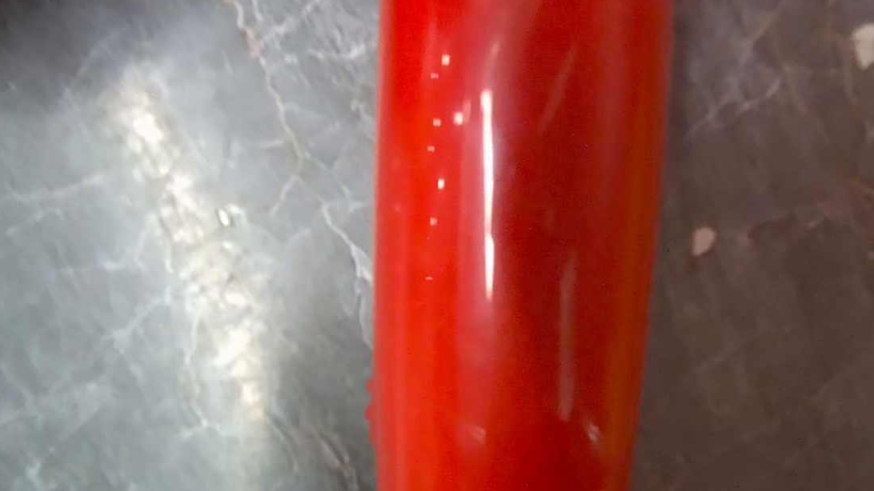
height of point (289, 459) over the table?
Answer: ~0.00 m.
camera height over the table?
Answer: ~0.09 m.
